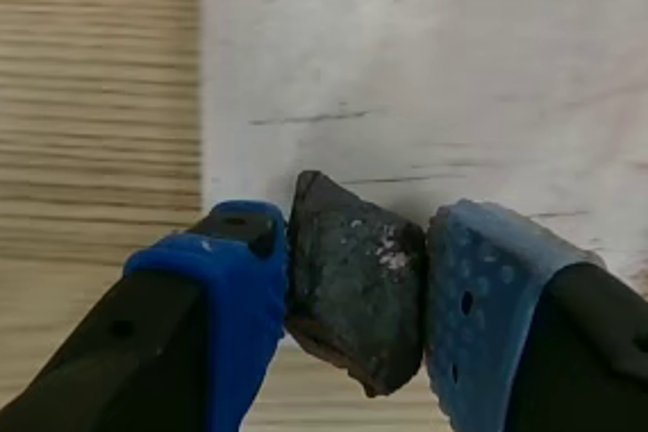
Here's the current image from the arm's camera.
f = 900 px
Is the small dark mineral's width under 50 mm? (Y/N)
Y

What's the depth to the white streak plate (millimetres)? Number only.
108

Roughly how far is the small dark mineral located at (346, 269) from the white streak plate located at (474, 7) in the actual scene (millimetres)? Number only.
50

